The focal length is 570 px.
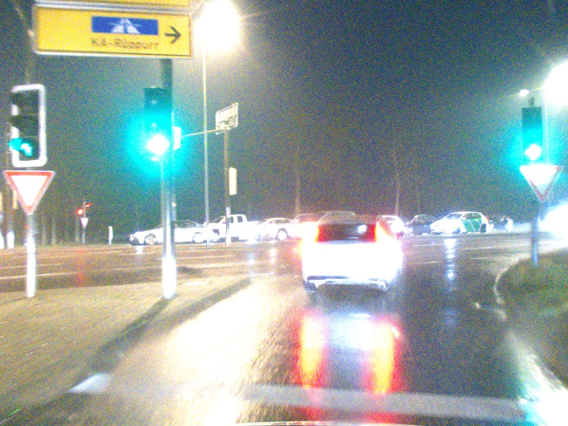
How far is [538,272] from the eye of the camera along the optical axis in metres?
11.3

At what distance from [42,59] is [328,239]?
18.0 feet

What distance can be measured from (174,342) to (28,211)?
4.50m

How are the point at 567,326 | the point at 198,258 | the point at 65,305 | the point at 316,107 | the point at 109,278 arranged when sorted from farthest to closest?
the point at 316,107
the point at 198,258
the point at 109,278
the point at 65,305
the point at 567,326

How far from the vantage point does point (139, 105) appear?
9541 mm

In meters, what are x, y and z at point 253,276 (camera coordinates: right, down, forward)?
(-0.76, 1.51, 14.26)

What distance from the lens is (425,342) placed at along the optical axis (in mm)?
6964

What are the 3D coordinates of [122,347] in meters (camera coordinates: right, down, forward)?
(-1.82, 1.44, 6.48)

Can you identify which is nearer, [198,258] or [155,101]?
[155,101]

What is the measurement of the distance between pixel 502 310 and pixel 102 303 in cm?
643

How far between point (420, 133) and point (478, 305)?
186ft

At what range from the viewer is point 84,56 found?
926 centimetres

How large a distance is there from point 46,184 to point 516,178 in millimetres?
9377

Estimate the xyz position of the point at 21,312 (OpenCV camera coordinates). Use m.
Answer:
(-3.96, 1.43, 8.69)

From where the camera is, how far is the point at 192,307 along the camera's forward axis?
8943mm

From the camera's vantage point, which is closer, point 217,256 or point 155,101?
point 155,101

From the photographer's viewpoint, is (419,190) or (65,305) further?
(419,190)

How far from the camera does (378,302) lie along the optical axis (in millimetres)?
9956

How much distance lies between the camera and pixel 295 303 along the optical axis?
32.6ft

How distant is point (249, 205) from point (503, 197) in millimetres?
46957

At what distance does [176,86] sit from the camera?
967 cm

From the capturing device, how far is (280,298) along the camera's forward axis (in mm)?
10480

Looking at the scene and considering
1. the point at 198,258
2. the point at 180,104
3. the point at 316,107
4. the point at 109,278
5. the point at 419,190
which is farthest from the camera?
the point at 419,190
